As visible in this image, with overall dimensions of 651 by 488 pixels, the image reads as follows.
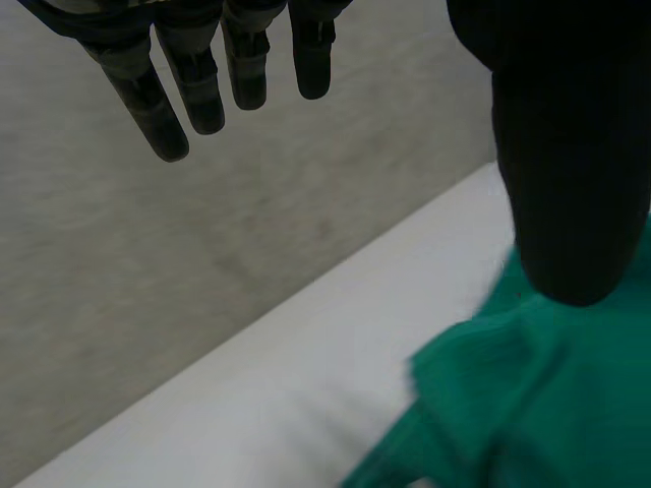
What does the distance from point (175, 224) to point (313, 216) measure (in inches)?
9.35

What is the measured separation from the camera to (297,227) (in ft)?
2.333

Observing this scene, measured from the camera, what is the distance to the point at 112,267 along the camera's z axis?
0.580 meters

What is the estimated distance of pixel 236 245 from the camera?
0.662m

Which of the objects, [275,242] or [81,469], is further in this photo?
[275,242]

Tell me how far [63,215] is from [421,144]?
0.658 metres

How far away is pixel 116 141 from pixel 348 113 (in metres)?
0.406

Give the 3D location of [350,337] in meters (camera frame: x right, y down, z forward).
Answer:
(0.028, 0.105, 0.466)

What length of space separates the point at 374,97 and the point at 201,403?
62.7cm

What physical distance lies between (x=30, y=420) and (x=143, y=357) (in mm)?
156

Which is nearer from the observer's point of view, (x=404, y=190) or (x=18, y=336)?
(x=18, y=336)

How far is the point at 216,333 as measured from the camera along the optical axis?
0.644 metres

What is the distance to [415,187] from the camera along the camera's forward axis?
82.9 cm

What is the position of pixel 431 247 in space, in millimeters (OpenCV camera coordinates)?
(158, 0, 600)

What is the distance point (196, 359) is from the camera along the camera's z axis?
0.628m

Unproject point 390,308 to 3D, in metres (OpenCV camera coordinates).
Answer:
(0.077, 0.074, 0.484)

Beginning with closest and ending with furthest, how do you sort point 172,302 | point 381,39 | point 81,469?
point 81,469, point 172,302, point 381,39

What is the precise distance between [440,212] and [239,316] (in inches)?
15.82

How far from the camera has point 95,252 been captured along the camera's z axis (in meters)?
0.571

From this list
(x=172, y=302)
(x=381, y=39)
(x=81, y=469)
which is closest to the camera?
(x=81, y=469)

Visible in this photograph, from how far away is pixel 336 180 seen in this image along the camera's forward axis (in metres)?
0.748

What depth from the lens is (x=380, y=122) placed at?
0.795 metres
